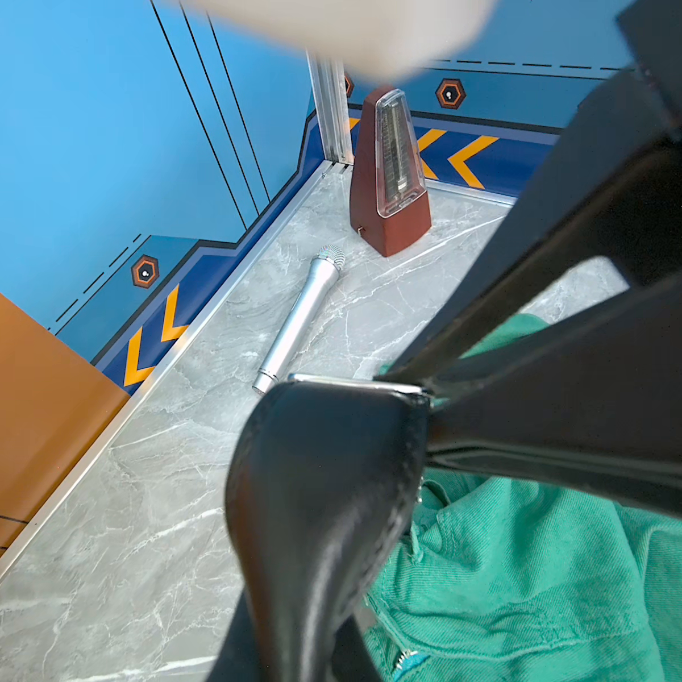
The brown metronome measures 9.6 centimeters across.
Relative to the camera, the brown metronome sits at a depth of 54.3 centimeters.
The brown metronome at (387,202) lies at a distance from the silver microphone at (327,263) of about 11.7 centimeters.
